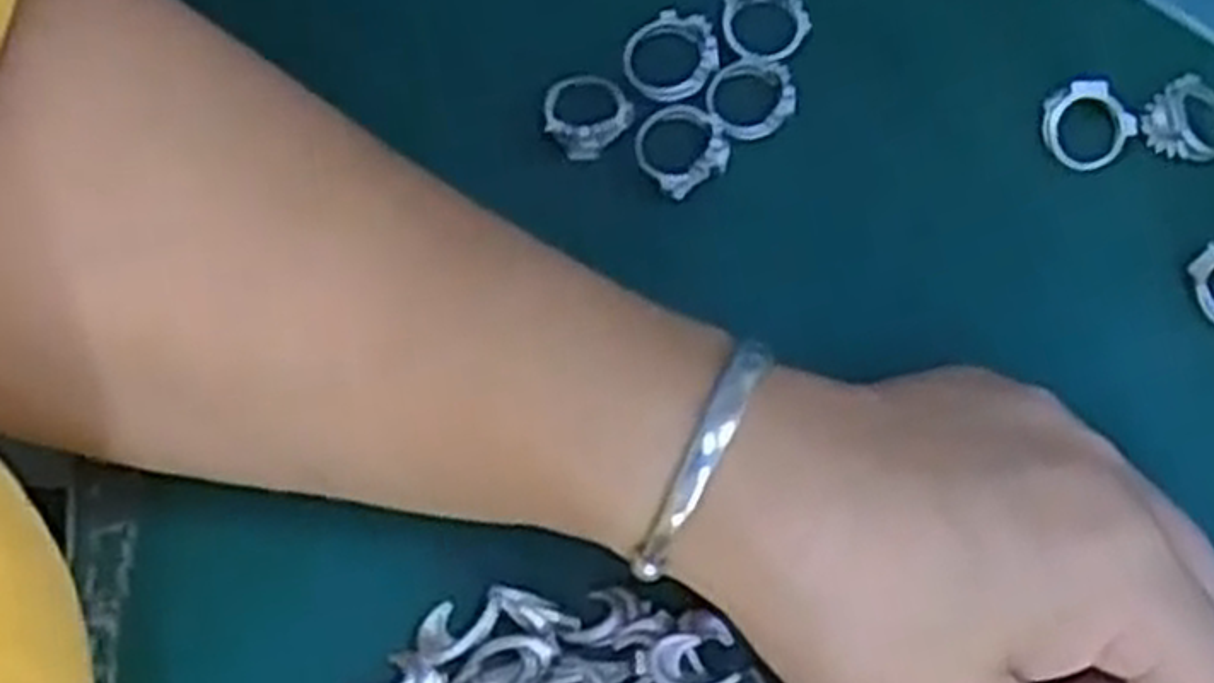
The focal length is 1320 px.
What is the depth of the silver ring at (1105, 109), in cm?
32.8
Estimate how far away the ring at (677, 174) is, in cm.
32.5
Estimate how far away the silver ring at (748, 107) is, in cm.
32.9
